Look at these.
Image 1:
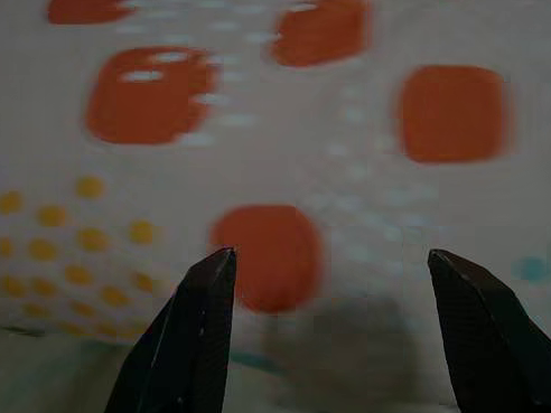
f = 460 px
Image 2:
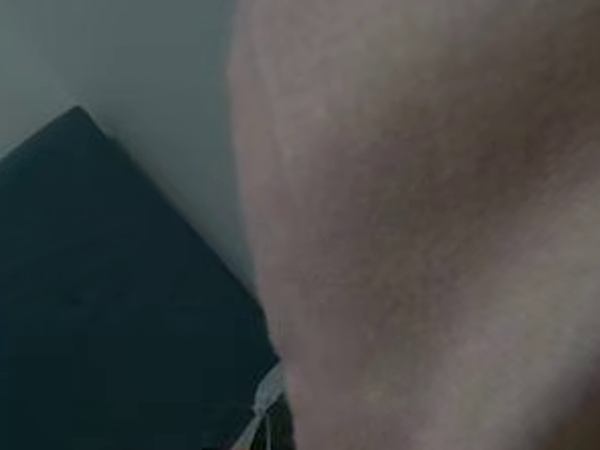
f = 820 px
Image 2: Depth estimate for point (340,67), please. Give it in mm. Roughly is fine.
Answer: 64 millimetres
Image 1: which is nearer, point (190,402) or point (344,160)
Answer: point (190,402)
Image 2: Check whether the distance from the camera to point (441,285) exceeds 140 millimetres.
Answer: nope
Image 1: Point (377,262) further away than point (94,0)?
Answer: nope
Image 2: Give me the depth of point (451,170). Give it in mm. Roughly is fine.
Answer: 61 millimetres
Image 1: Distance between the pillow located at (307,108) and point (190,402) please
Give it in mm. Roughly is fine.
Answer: 188 millimetres
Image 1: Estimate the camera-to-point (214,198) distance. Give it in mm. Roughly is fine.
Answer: 229 millimetres
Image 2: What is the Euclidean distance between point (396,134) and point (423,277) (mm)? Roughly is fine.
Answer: 11 millimetres
